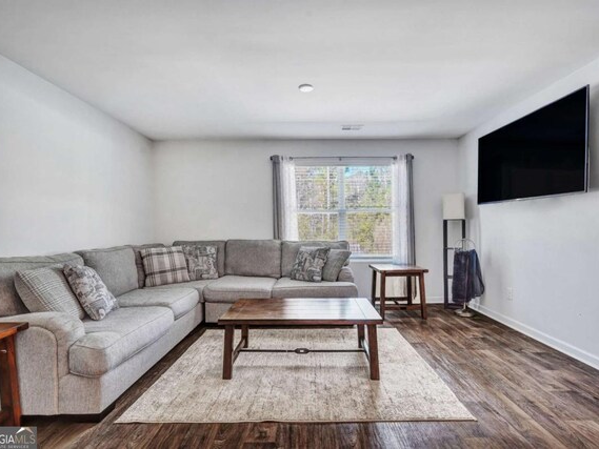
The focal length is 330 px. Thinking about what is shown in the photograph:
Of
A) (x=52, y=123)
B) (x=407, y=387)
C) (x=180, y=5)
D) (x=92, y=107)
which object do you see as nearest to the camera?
(x=180, y=5)

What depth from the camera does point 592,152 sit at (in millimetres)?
2476

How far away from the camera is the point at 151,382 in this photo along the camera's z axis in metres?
2.37

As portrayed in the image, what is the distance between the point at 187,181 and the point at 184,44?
2.66 meters

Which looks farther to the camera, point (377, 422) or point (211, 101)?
point (211, 101)

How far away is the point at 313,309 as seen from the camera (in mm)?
2586

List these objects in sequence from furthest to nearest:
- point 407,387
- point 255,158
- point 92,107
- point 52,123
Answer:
point 255,158 → point 92,107 → point 52,123 → point 407,387

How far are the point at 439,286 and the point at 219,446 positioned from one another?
3.78 meters

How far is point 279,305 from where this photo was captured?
2.73 m

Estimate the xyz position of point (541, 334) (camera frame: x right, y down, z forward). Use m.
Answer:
(2.24, 1.02, 3.00)

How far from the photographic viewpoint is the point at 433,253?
4.62 m

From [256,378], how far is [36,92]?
9.23 feet

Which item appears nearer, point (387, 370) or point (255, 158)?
point (387, 370)

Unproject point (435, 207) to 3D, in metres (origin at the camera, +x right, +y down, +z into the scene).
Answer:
(1.92, -0.24, 4.63)

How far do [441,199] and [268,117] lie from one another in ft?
8.70

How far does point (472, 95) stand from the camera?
3.10 metres

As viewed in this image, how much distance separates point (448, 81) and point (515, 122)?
2.75 feet

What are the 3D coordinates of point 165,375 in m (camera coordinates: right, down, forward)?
(-0.98, 1.11, 2.44)

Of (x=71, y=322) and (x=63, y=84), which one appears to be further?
(x=63, y=84)

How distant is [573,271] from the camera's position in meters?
2.65

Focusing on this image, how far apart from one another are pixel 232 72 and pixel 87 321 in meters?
2.12

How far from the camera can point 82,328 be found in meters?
1.99

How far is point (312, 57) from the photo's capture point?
7.75 feet
